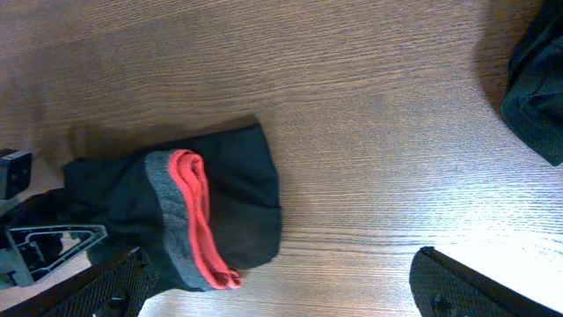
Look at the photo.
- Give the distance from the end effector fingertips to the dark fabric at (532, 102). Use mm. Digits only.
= 256
